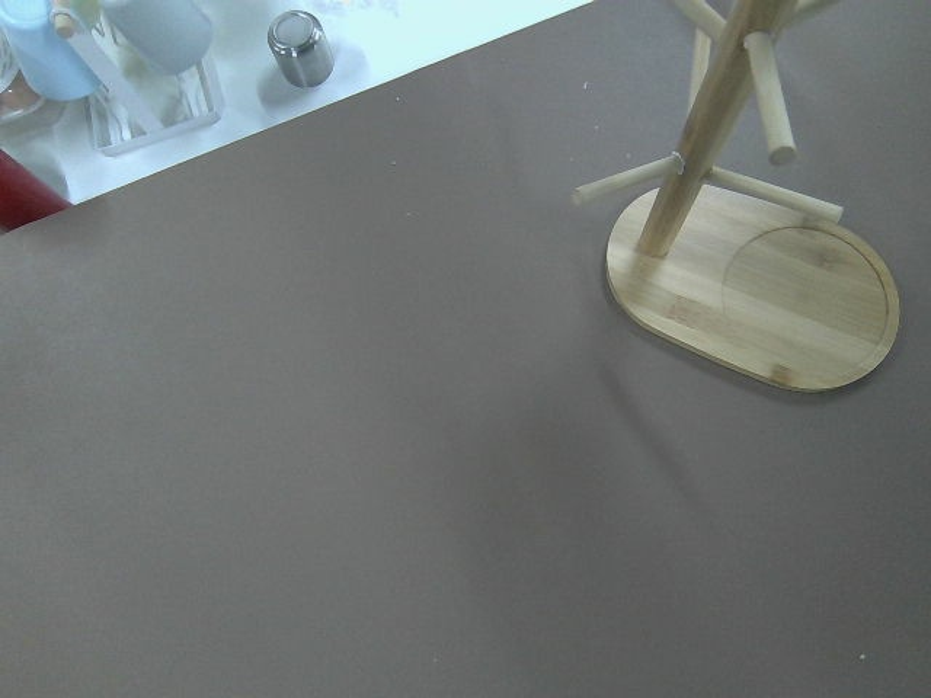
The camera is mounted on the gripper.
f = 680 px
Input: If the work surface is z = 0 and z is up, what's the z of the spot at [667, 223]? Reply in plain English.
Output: It's 6.4 centimeters up.
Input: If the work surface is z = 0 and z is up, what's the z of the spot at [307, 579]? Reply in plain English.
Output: Its height is 0.0 centimeters.
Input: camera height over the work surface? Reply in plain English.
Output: It's 49.7 centimeters up.
